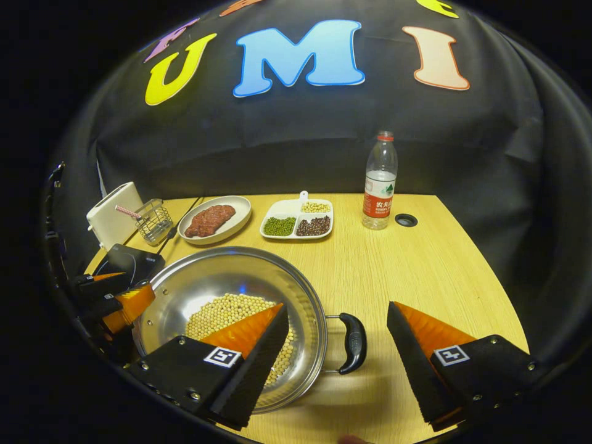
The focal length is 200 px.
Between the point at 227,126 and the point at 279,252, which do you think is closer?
the point at 279,252

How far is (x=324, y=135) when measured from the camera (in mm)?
465

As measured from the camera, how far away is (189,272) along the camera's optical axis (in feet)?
0.925

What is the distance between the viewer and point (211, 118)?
0.480 meters

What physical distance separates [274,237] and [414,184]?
0.419m

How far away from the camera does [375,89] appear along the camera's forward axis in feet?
1.174

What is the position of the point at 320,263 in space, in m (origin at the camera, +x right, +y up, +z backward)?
(0.043, -0.082, -0.342)

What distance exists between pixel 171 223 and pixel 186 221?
59 millimetres

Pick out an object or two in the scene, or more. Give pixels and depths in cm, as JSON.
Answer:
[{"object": "table", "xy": [420, 271], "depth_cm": 27.7}]

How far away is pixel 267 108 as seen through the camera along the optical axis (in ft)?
1.464

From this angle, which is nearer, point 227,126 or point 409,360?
point 409,360

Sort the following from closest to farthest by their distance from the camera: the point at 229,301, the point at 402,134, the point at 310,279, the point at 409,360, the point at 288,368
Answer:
the point at 409,360
the point at 288,368
the point at 229,301
the point at 310,279
the point at 402,134

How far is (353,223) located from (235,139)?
1.388 feet

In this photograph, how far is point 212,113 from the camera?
1.544 ft

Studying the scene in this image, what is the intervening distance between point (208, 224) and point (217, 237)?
2.87 inches

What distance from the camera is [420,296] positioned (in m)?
0.235

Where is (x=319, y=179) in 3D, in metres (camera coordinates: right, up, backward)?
(0.064, 0.135, -0.544)

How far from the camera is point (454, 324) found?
6.84 inches
